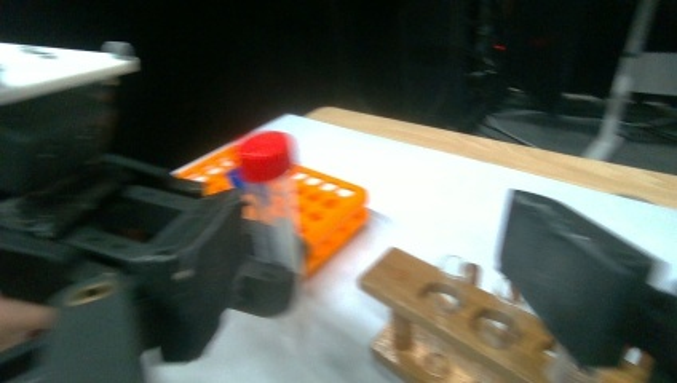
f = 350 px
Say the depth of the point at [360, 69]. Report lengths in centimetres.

170.4 cm.

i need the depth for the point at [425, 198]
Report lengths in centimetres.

39.7 cm.

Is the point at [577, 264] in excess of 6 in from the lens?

No.

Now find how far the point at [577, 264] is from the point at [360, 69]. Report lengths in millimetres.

1742 mm.

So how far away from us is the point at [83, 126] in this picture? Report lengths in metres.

0.159 m.

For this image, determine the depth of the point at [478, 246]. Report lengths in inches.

12.8 in.

